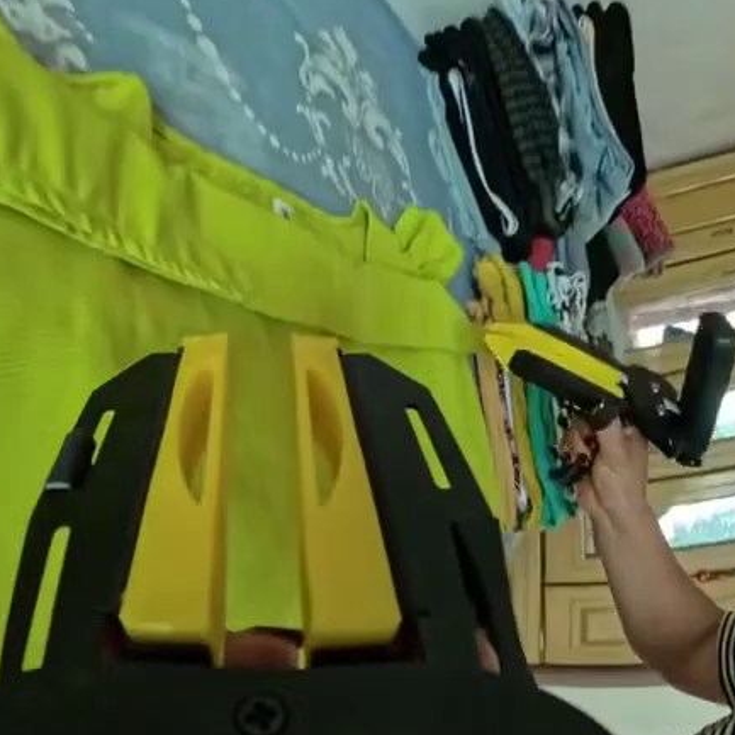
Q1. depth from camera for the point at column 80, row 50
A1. 213 mm

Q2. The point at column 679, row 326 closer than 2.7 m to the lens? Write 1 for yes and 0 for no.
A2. 1

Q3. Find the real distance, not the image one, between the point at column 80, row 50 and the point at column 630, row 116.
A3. 923 mm

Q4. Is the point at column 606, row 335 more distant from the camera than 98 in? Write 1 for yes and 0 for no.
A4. 0

